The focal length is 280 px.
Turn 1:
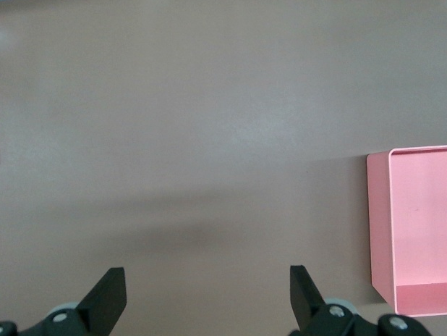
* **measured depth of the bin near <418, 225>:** 61 centimetres
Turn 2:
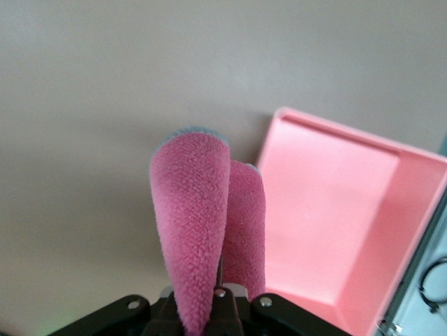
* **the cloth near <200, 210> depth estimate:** 12 centimetres
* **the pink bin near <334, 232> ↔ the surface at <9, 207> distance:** 58 centimetres
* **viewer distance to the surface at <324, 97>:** 43 centimetres
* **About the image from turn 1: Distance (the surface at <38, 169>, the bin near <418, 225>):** 84 centimetres
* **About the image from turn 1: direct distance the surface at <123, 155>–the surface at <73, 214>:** 17 centimetres
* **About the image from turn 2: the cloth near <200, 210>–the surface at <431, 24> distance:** 48 centimetres
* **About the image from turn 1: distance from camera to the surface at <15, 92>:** 60 centimetres
